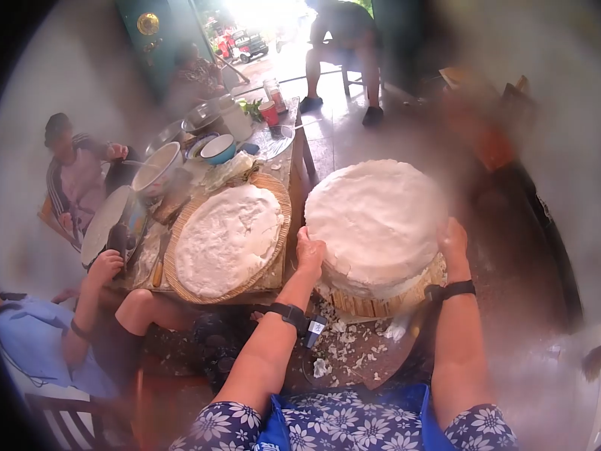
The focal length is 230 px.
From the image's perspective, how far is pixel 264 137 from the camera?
0.837 m

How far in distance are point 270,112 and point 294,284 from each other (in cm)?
70.0

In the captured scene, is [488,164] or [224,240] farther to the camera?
[488,164]

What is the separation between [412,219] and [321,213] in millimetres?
230

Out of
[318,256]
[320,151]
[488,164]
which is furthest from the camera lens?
[320,151]

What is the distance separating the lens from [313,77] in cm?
161.8

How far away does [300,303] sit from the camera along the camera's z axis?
0.407 metres

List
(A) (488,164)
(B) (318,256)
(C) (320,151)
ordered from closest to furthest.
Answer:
(B) (318,256)
(A) (488,164)
(C) (320,151)

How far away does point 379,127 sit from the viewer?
146.1 centimetres

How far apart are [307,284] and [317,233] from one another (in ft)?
0.544

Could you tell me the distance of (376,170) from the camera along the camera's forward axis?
0.603m

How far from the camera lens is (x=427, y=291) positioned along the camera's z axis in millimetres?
394

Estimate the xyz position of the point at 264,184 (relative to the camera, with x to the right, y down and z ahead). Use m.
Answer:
(-0.106, -0.118, 0.657)

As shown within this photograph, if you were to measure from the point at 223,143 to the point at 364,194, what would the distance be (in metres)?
0.524

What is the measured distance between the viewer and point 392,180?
0.575 m

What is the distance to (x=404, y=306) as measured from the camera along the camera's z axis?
558 millimetres

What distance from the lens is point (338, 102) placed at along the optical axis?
177.3cm

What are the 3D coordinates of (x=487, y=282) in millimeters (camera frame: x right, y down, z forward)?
(788, 249, 715)

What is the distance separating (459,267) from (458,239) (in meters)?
0.070

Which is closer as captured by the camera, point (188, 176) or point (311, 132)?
point (188, 176)

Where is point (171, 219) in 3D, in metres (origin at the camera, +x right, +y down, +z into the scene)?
(-0.459, -0.021, 0.722)

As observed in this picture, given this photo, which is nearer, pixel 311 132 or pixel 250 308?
pixel 250 308

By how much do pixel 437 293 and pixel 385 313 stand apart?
0.754 ft
